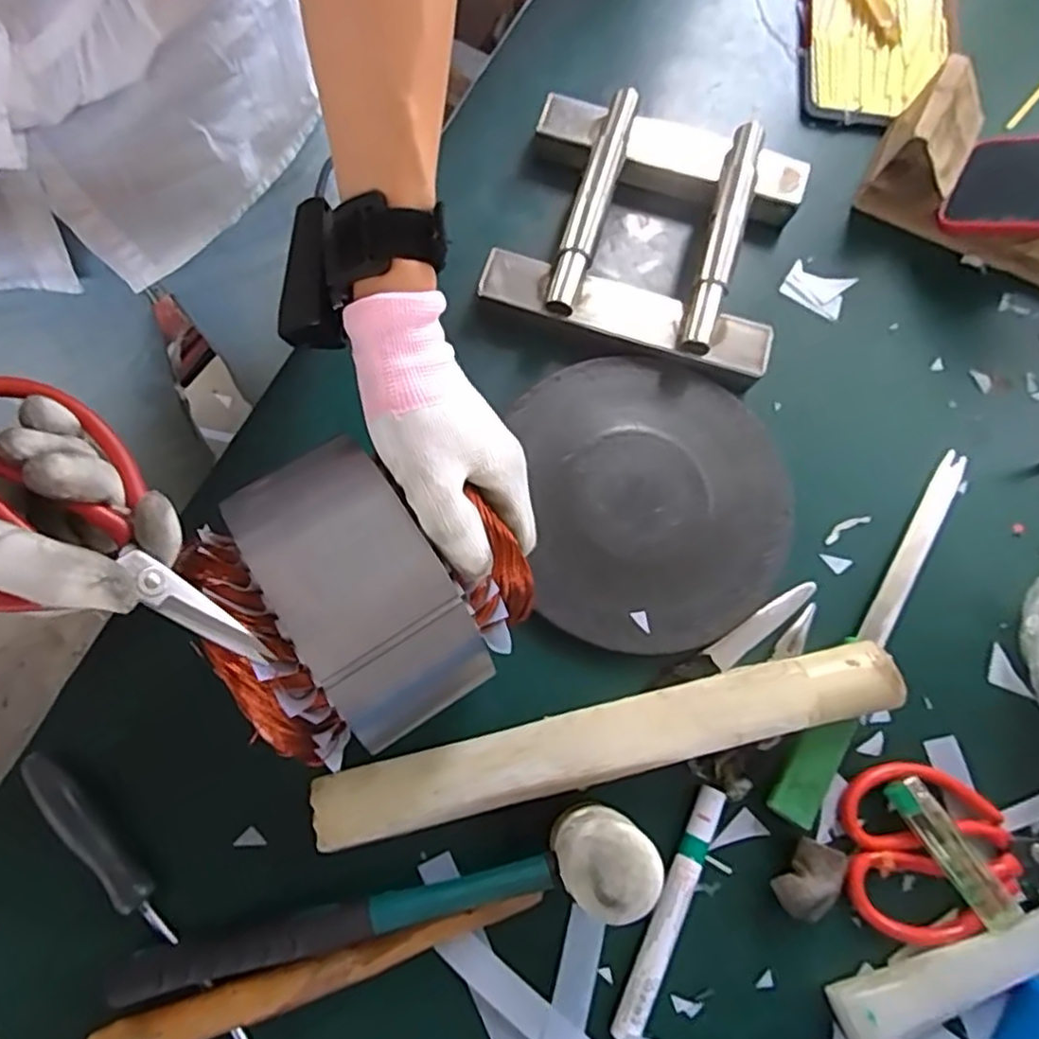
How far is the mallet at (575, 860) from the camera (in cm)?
35.8
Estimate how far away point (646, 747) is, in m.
0.380
